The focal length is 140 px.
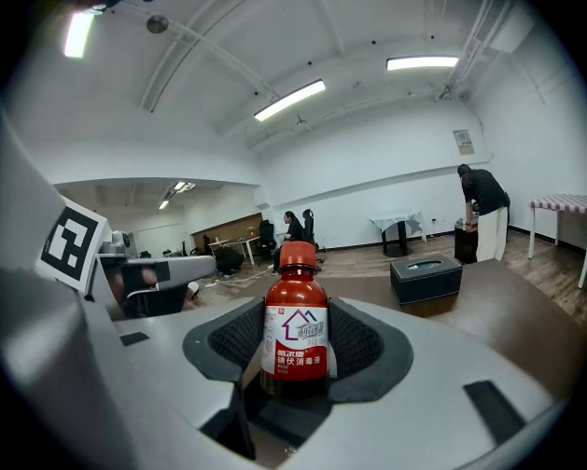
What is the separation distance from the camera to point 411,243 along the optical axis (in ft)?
8.56

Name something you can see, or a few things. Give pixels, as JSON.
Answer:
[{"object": "small bottle", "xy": [296, 324]}]

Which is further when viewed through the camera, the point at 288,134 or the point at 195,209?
the point at 195,209

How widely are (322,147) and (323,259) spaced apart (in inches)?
107.72

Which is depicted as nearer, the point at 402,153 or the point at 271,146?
the point at 402,153

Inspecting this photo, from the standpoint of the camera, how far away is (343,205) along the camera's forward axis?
3.33 meters

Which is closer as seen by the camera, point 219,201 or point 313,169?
point 313,169

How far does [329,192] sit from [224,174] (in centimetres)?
256.0

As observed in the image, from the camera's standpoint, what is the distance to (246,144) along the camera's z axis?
138.47 inches

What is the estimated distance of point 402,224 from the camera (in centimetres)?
225.2

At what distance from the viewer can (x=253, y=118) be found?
8.578 ft

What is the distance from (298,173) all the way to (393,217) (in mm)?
2581

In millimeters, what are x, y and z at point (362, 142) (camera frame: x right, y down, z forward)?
(1579, -2124, 2692)

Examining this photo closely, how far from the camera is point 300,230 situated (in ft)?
9.20

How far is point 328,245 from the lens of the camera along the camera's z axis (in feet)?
12.33

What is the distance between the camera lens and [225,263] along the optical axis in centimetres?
345.3

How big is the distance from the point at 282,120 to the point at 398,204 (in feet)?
10.99

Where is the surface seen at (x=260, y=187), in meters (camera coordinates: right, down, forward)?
(-0.968, -1.389, 4.010)
